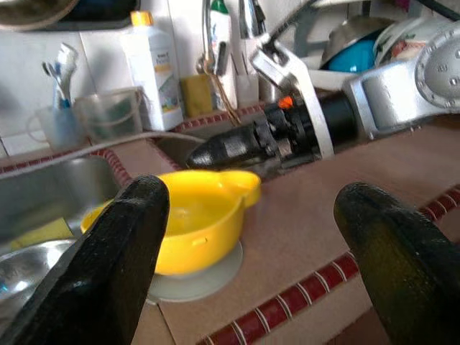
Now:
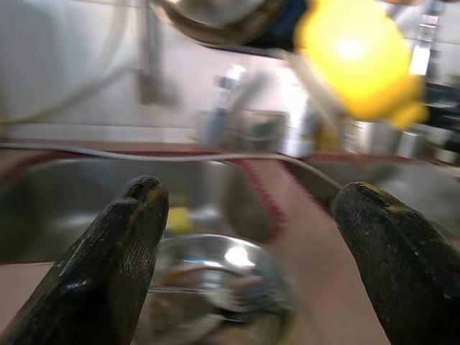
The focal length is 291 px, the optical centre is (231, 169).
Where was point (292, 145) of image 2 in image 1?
[158, 119]
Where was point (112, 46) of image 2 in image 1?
out of view
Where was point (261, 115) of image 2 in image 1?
[112, 95]
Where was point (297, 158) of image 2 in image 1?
[168, 130]
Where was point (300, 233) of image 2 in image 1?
hidden
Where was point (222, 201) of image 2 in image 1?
[100, 198]
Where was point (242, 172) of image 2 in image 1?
[107, 162]
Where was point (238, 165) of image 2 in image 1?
[101, 156]
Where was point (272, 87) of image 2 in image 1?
[122, 62]
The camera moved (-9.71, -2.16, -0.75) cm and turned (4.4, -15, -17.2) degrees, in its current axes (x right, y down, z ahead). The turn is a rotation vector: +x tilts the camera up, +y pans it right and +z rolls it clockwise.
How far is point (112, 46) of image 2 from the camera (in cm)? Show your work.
In image 1: out of view, so can't triangulate
Depth ≈ 58.3 cm
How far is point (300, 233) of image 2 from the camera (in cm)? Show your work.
In image 1: hidden, so can't triangulate
Depth ≈ 37.0 cm
